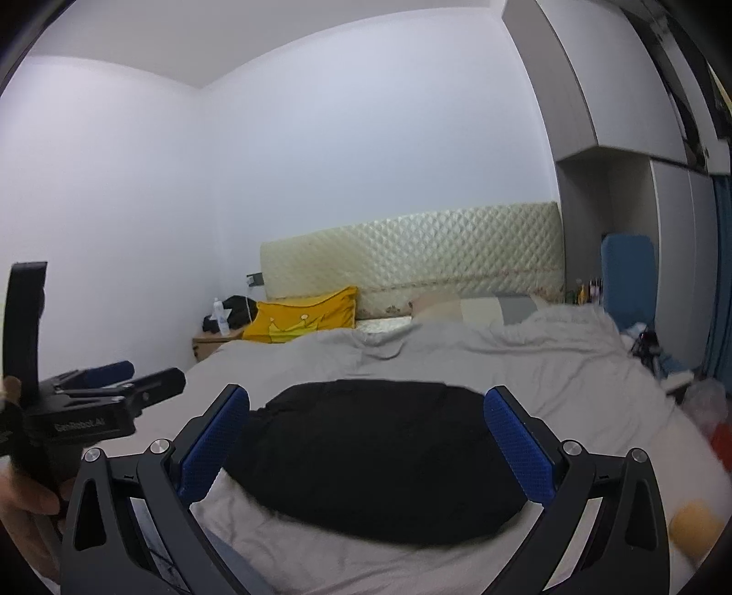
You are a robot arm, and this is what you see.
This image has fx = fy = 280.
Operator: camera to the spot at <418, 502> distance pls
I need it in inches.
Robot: Looking through the camera, the spot at <418, 502> is about 12.3 in away.
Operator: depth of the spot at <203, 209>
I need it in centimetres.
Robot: The spot at <203, 209> appears at a camera distance of 159.1 cm.
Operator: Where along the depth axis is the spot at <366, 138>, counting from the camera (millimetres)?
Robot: The distance from the camera to the spot at <366, 138> is 1296 mm.
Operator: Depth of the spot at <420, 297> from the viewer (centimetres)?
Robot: The spot at <420, 297> is at a depth of 129.2 cm.
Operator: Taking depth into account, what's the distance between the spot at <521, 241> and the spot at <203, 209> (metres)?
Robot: Going straight from the spot at <521, 241> to the spot at <203, 209> covers 1.923 m.
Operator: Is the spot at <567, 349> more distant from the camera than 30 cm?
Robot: yep
